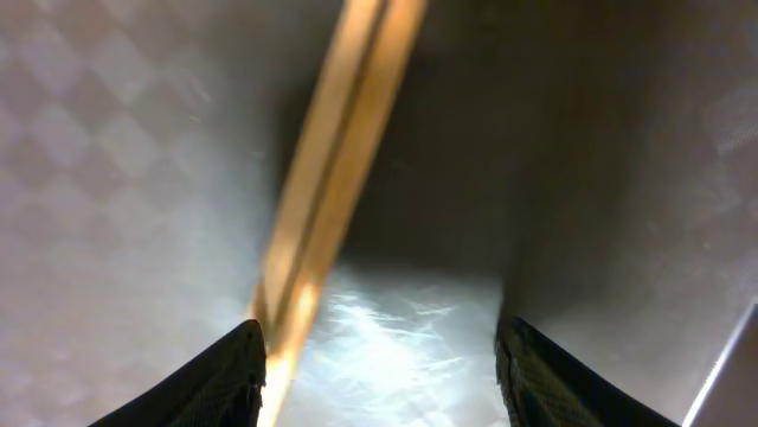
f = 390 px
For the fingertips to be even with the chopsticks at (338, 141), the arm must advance 16 millimeters.
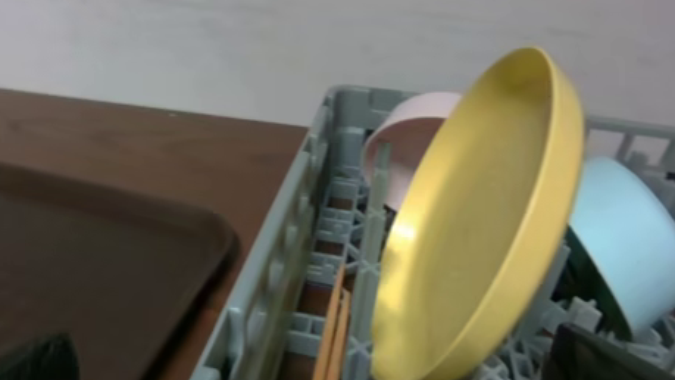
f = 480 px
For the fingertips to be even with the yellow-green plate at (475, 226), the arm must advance 169 millimeters.
